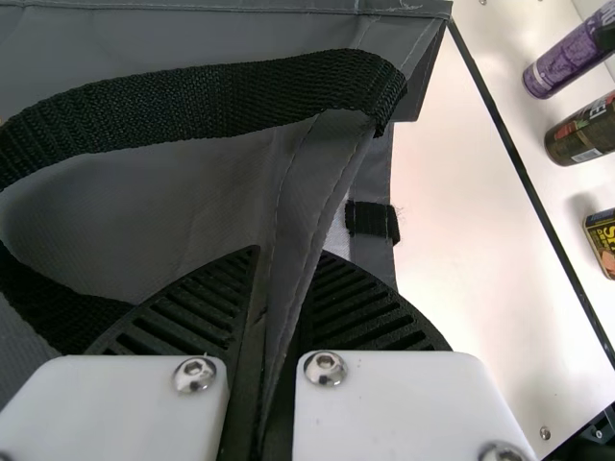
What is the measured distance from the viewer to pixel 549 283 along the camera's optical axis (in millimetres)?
470

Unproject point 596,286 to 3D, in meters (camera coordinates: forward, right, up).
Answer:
(0.495, 0.385, -0.083)

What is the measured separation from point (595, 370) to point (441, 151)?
0.33 meters

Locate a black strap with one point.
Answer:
(221, 100)

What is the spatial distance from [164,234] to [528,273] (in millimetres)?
448

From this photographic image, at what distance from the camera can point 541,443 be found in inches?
16.17

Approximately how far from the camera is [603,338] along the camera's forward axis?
1.568 feet

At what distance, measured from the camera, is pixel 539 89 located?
0.53m

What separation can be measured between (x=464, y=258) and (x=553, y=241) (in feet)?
0.49

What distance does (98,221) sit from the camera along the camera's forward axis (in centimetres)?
17.7

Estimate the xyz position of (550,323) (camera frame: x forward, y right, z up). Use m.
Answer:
(0.455, 0.297, -0.121)

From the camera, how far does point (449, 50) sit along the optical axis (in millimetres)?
511

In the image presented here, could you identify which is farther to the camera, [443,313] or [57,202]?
[443,313]

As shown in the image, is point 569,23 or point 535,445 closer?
point 535,445

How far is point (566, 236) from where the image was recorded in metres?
0.50

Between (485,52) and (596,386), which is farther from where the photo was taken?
(485,52)

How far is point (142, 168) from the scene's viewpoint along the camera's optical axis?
18.3 cm

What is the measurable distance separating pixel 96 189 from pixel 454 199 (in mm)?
390
